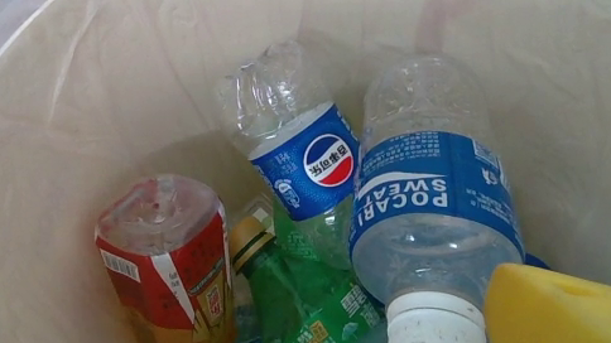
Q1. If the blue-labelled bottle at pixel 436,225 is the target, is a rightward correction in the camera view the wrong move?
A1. No

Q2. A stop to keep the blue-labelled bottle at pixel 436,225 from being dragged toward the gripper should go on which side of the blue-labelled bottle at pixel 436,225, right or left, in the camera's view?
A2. Left

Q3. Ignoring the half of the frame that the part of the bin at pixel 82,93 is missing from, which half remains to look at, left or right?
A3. Left

